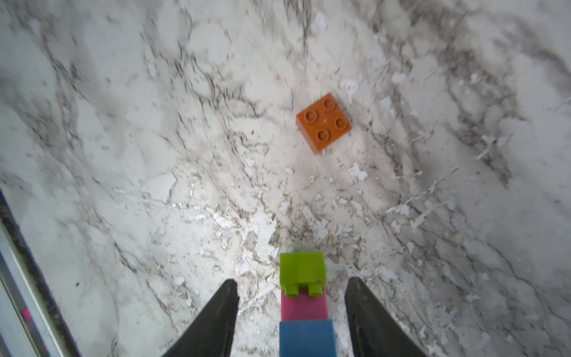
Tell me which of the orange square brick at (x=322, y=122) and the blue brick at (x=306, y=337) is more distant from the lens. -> The orange square brick
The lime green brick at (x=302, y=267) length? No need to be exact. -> 31 millimeters
